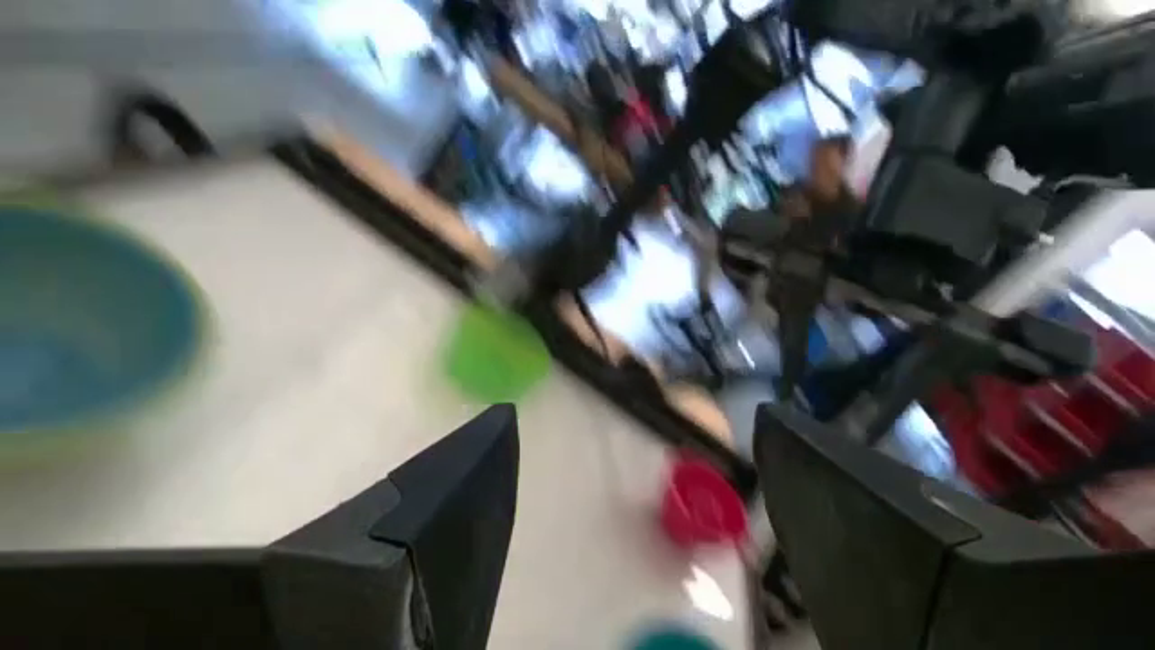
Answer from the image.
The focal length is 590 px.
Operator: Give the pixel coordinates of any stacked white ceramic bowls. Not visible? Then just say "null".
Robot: null
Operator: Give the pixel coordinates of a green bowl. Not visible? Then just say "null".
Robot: column 497, row 354
